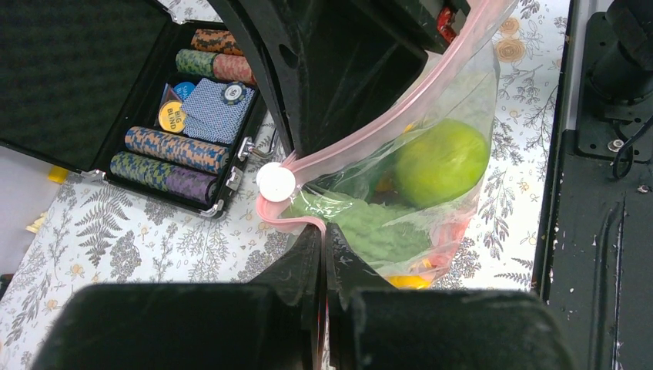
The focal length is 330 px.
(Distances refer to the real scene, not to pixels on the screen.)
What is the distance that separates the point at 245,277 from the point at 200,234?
9.4 cm

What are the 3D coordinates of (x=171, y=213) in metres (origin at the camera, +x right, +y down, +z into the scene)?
(-0.230, 0.036, 0.484)

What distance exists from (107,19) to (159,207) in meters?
0.295

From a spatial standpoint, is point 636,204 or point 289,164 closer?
point 289,164

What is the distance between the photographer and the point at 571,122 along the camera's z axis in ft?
1.293

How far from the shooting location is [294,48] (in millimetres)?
96

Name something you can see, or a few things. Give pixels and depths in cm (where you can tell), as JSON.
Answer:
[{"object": "white slider", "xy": [276, 183], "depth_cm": 14.3}, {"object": "pink zipper", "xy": [394, 115], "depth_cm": 13.4}, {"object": "round green fruit", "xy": [443, 162]}]

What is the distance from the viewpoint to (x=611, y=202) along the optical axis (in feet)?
1.174

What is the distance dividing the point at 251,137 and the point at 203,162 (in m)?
0.073

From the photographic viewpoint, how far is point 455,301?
0.108 feet

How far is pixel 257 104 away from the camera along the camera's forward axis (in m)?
0.464

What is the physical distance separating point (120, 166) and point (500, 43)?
56.3 cm

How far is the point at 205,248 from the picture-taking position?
0.453 m

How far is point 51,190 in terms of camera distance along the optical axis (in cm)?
55.7

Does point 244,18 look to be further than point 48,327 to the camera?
No

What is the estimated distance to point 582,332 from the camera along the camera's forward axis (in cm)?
33.0

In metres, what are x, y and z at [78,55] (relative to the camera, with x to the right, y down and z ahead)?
(-0.360, -0.191, 0.472)

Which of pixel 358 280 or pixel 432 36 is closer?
pixel 358 280
